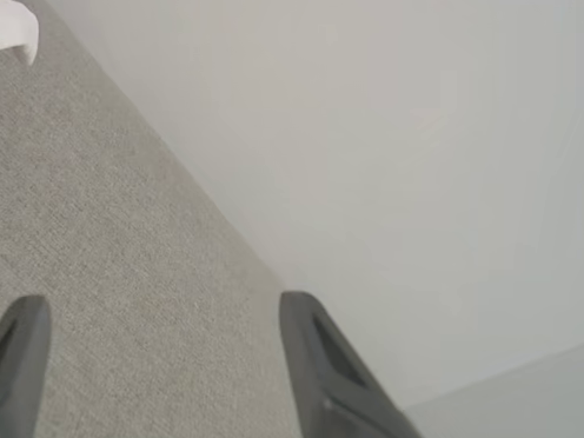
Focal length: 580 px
How far is the surface at 386,139 from me, looking through this camera, in m? Number only.
Answer:
0.621
Is the surface at 232,300 farther from the camera than the surface at 519,177?
Answer:
No
What's the length of the vector from the surface at 232,300 to the surface at 386,139, in m? Number only.
Answer:
0.339
distance camera the surface at 424,61
(Unit: m) Number only.
Answer:
0.570
does the surface at 48,219 sit further than 0.2 metres away from the lens
Answer:
Yes
How far away from the viewer does the surface at 575,12 sit, in m? Number only.
Answer:
0.556
From the surface at 387,28, how far is the surface at 424,61, in m? Number only.
Answer:
0.050
